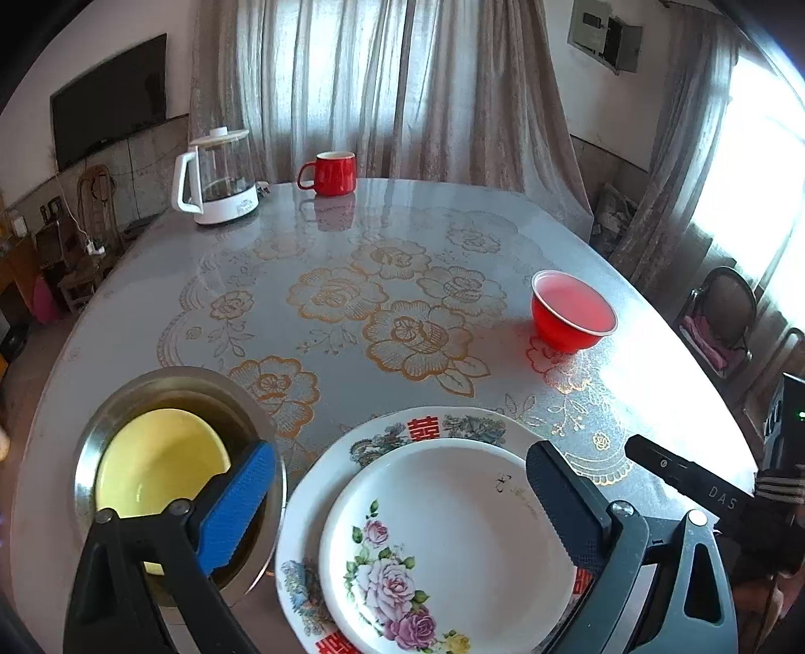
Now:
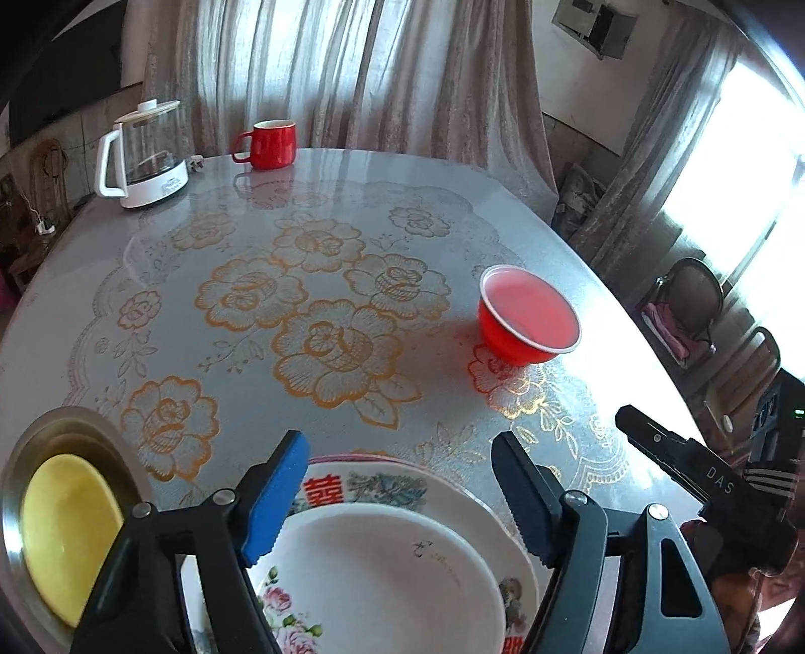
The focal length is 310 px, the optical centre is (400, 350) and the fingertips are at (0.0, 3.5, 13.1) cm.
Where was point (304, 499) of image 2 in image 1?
[407, 437]
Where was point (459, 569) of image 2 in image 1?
[535, 503]
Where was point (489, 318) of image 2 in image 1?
[541, 309]
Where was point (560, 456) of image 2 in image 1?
[608, 426]
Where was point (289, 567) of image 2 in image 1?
[389, 498]
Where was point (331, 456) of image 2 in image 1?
[428, 404]
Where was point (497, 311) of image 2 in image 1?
[548, 303]
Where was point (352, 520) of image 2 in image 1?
[446, 453]
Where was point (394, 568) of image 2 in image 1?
[480, 497]
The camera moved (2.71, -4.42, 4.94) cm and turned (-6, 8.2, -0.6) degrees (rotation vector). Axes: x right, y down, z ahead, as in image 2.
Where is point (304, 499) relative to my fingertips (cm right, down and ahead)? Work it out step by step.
Same point in image 1: (407, 437)
Lens distortion: too large to triangulate
Depth ≈ 14.3 cm
Right of the camera ≈ -5.0 cm
Down from the camera ≈ 7.8 cm
Offset = (right, down, depth) − fingertips = (-5.0, 7.8, 14.3) − (0.0, 3.5, 13.1) = (-5.0, 4.3, 1.2) cm
Between the fingers? no
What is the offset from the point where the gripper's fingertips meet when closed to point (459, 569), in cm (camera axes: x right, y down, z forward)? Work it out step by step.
Same point in image 1: (535, 503)
Lens distortion: too large to triangulate
Depth ≈ 14.1 cm
Right of the camera ≈ 3.3 cm
Down from the camera ≈ 12.3 cm
Offset = (right, down, depth) − fingertips = (3.3, 12.3, 14.1) − (0.0, 3.5, 13.1) = (3.3, 8.8, 1.0) cm
Between the fingers? no
